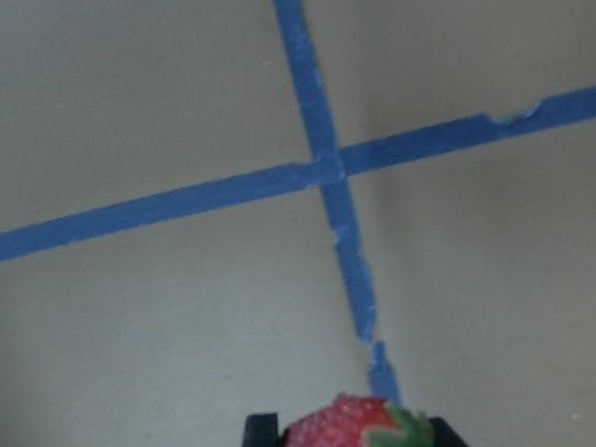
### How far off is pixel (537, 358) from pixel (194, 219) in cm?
about 12.7 centimeters

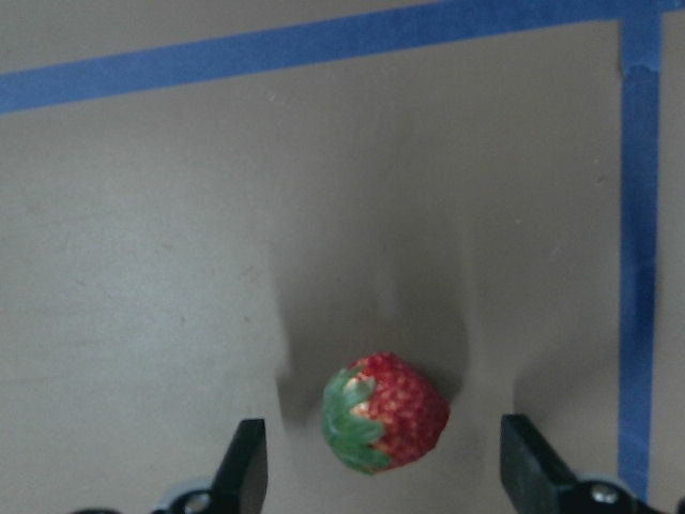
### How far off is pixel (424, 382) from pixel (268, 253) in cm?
about 5.9 centimeters

